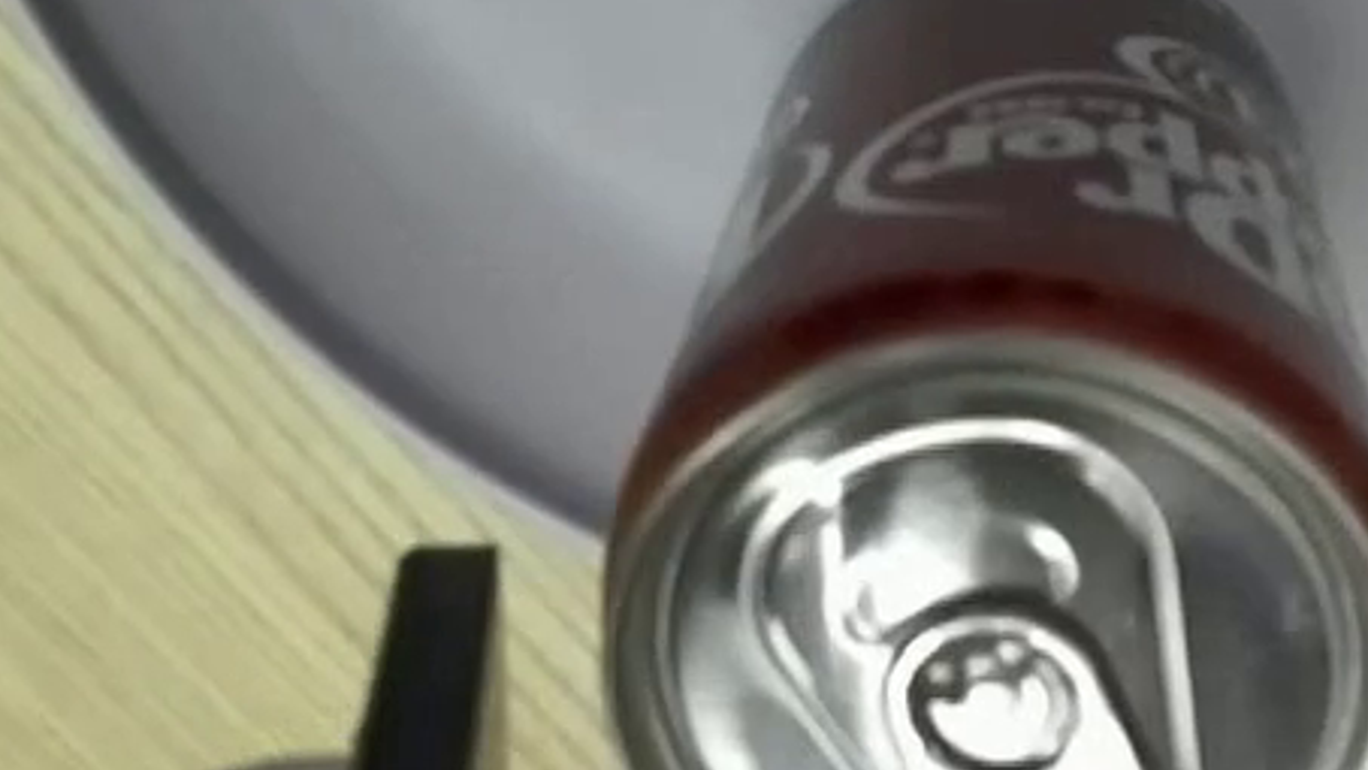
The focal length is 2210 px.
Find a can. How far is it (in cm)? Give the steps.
Position in the image: (1013, 569)
Edges: (608, 597), (1364, 388)
Span in the image = √((1364 - 608)² + (597 - 388)²) = 784 px
Physical span ≈ 5.5 cm
Distance from the camera = focal length × physical span / span in the image = 2210 × 5.5 / 784 = 15.5 cm
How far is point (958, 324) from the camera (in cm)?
14.9
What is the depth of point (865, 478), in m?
0.150
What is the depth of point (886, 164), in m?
0.176
